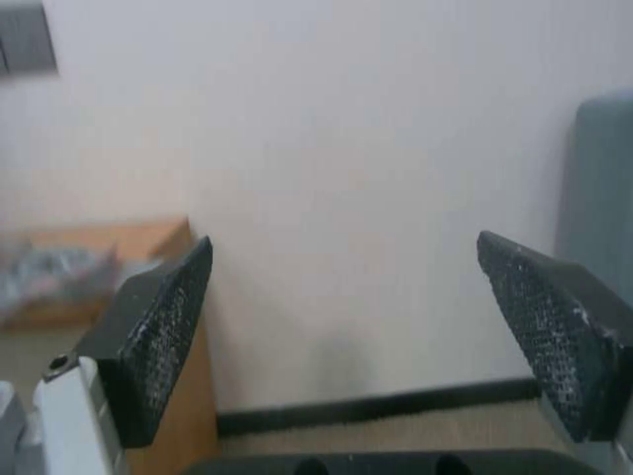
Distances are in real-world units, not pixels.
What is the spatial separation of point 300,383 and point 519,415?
0.62 metres

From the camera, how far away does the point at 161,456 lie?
21.26 inches

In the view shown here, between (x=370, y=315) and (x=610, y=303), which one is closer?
(x=610, y=303)

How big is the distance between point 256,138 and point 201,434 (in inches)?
20.30

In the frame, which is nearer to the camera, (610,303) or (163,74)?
(610,303)

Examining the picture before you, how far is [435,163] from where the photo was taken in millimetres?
731

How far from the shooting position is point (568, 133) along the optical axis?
2.427 ft

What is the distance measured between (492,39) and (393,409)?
0.72 m

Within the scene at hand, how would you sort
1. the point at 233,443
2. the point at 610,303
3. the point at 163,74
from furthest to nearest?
1. the point at 233,443
2. the point at 163,74
3. the point at 610,303

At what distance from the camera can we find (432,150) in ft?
2.37

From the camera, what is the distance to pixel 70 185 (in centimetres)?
67.6

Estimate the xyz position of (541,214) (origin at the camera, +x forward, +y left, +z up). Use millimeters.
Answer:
(779, -562, 52)

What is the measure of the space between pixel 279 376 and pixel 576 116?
0.85 meters

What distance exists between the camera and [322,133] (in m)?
0.70

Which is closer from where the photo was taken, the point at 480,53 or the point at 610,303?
the point at 610,303

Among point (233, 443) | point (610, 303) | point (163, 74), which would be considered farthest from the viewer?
point (233, 443)

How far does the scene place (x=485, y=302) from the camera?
821mm

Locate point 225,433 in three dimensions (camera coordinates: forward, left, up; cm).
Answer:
(83.8, 23.8, -38.0)

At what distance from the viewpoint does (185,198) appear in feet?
2.31

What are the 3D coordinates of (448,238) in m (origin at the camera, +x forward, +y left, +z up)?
(0.774, -0.325, 0.006)

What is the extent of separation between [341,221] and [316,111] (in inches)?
7.66

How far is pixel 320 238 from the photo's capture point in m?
0.75

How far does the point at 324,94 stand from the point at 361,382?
0.56m
